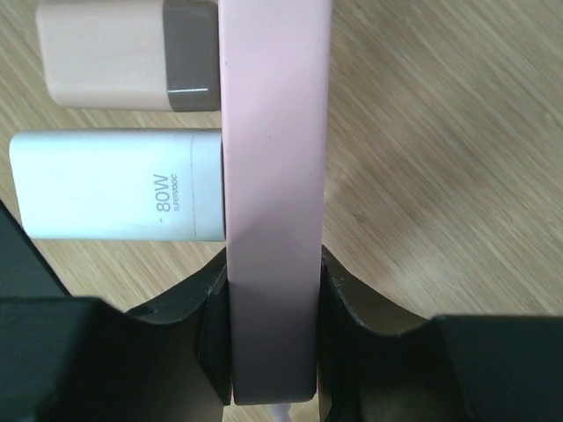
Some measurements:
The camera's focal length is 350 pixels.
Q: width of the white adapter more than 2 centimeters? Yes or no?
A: yes
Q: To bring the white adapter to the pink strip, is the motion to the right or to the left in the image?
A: right
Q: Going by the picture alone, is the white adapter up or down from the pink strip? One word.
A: down
